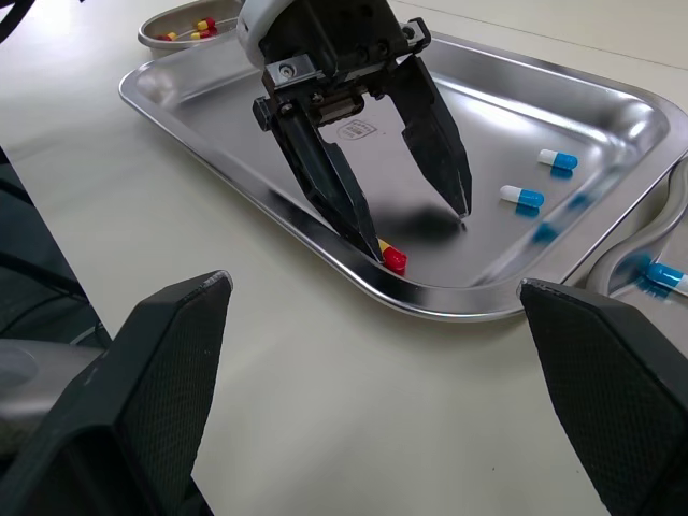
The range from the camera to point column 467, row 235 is 0.199 m.
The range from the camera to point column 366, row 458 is 0.131 m.
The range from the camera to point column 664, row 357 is 0.064 m.
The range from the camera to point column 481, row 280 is 0.178 m.
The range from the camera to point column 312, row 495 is 0.125 m.
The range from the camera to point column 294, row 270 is 0.188 m.
